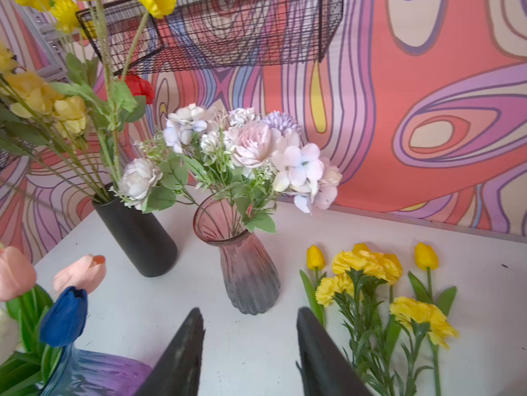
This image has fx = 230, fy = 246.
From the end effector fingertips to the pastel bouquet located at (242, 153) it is 7.0 inches.
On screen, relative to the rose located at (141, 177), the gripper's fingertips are lower.
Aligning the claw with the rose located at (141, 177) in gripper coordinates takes 5.6 inches to the left and 1.4 inches down.
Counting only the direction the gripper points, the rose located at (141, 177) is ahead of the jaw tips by 8.4 inches.
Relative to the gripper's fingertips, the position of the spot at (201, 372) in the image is lower.
